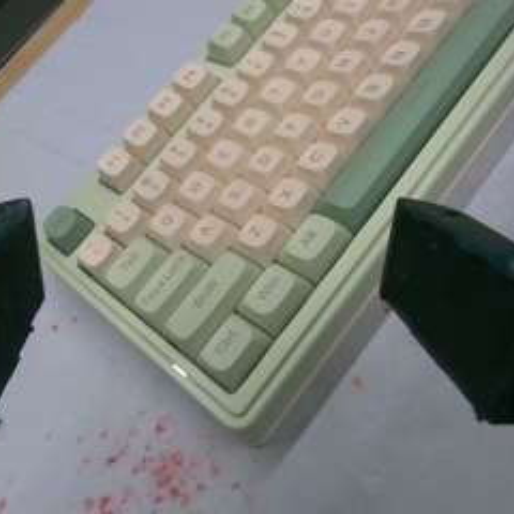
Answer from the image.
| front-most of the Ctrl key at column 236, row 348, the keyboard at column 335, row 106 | the Ctrl key |
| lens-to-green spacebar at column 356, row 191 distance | 16.5cm |
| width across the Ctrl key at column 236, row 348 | 1.7cm |
